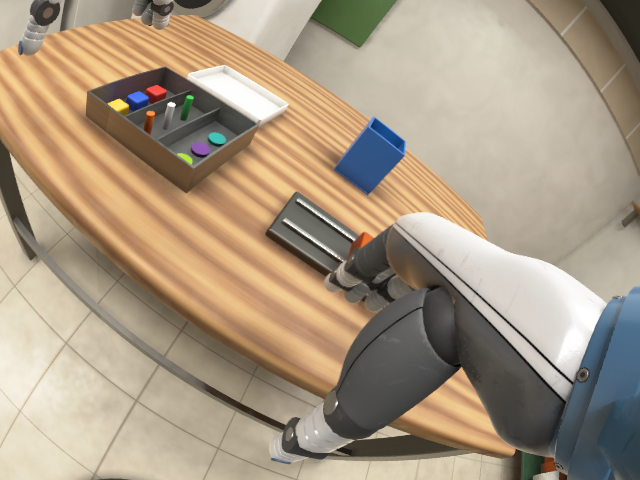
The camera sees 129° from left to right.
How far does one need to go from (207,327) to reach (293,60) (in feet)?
8.680

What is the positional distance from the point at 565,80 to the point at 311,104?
2519mm

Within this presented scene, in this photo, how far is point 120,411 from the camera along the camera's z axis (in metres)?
0.686

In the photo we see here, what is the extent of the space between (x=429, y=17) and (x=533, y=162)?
164.1cm

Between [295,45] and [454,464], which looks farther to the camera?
[295,45]

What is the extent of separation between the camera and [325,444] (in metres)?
0.124

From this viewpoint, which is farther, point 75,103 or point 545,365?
point 75,103

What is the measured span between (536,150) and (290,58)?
8.138 feet

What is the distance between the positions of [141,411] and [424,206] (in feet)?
3.842

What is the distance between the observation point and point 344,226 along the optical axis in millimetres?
505

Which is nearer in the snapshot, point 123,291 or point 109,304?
point 109,304

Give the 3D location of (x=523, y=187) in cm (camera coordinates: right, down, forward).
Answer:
(204.6, -52.8, 232.5)

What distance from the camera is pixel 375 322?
4.28 inches

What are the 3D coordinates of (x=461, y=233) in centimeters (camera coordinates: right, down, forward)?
(6.2, -0.3, 11.4)

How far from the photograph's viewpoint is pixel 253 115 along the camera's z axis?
55.1 cm

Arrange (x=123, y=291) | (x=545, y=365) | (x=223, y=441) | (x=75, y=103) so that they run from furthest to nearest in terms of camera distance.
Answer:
1. (x=123, y=291)
2. (x=223, y=441)
3. (x=75, y=103)
4. (x=545, y=365)

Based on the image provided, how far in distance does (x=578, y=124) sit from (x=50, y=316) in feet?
12.588

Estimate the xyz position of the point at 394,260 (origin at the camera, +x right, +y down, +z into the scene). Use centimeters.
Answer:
(4.0, 1.1, 14.8)

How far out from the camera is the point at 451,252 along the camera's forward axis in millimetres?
104

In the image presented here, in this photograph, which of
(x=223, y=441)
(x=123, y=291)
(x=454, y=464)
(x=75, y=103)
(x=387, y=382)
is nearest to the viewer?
(x=387, y=382)

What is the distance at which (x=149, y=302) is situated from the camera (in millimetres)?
983

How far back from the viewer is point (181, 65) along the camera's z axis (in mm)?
584

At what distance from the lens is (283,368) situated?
32.0cm
